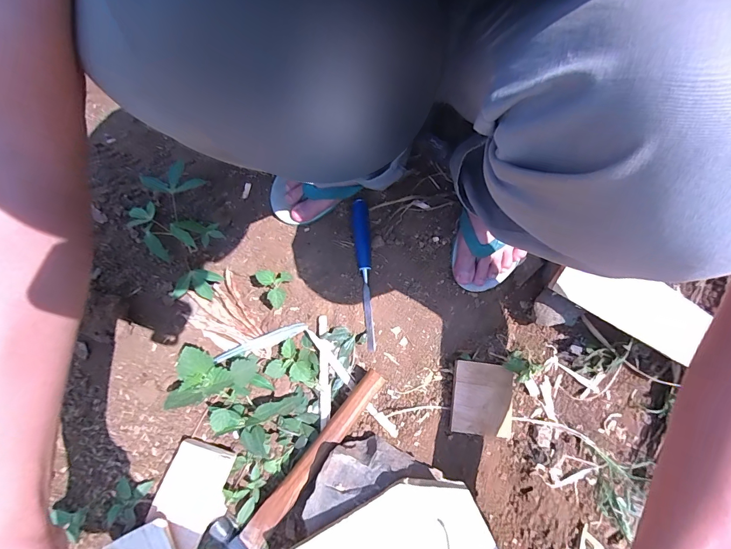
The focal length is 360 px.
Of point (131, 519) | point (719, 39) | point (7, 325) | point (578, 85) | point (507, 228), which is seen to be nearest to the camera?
point (719, 39)

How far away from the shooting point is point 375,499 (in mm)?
388

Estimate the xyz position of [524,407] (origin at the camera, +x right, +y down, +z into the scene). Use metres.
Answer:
(0.224, 0.188, 0.512)

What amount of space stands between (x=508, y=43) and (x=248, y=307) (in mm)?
423

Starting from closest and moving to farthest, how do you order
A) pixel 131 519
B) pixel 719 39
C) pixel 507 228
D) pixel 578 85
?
1. pixel 719 39
2. pixel 578 85
3. pixel 507 228
4. pixel 131 519

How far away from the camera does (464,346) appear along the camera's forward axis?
55.0 centimetres

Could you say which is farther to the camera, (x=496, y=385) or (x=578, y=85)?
(x=496, y=385)

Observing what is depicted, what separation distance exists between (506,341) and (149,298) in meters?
0.499

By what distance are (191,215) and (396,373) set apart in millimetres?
364

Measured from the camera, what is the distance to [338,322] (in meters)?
0.534

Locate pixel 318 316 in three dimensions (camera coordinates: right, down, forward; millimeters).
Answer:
(-68, 61, 529)

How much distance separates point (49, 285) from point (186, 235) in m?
0.209

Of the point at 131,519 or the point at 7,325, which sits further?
the point at 131,519

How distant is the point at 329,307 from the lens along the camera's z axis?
1.750 feet

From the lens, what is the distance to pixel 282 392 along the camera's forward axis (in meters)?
0.499

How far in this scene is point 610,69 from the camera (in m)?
0.143

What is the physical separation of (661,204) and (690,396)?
0.241 metres

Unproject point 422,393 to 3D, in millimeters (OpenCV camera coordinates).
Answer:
(81, 170, 520)

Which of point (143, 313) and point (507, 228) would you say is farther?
point (143, 313)

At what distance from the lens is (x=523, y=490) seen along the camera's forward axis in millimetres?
470

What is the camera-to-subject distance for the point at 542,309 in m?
0.516

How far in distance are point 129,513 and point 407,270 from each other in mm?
476

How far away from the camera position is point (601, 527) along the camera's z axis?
0.463 metres
